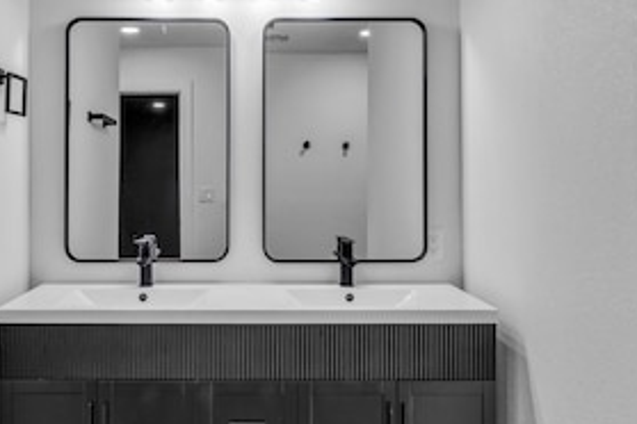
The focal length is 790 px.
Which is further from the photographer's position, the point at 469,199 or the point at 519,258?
the point at 469,199

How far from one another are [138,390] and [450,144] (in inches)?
60.0

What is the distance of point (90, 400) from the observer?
252cm

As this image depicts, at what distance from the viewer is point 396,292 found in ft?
9.92

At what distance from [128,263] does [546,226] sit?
161 centimetres

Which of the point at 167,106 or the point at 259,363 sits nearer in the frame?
the point at 259,363

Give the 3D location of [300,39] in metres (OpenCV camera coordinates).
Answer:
(-0.08, -0.68, 3.11)

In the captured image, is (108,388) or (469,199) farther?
(469,199)

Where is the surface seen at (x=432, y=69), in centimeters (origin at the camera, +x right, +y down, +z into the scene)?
(44, -56, 315)

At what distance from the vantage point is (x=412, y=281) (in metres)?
3.18

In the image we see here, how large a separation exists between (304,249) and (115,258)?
0.75 m

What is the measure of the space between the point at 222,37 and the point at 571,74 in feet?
4.82

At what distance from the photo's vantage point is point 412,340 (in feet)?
8.41

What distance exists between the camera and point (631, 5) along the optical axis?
5.81ft

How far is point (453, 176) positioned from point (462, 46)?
51 cm

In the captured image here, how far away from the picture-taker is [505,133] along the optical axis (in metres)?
2.63

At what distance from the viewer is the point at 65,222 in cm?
302

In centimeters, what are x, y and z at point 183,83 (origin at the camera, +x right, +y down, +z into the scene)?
(-54, -51, 307)

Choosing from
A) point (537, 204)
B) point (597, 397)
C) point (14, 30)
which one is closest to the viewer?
point (597, 397)

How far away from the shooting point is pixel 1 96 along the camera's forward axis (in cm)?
260

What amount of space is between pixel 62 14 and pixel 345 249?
1432 millimetres

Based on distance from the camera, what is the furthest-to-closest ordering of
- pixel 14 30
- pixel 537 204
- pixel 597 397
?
pixel 14 30
pixel 537 204
pixel 597 397

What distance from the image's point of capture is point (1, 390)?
8.12 ft
